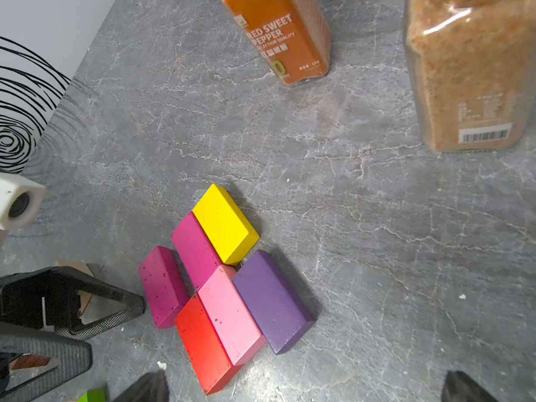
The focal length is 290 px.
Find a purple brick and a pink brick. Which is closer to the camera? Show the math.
Purple brick: pixel (283, 318), depth ≈ 18.1 cm
Pink brick: pixel (165, 291), depth ≈ 23.5 cm
Depths: 18.1 < 23.5
Closer to the camera: purple brick
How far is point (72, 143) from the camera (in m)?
0.417
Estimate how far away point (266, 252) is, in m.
0.208
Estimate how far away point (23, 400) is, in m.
0.157
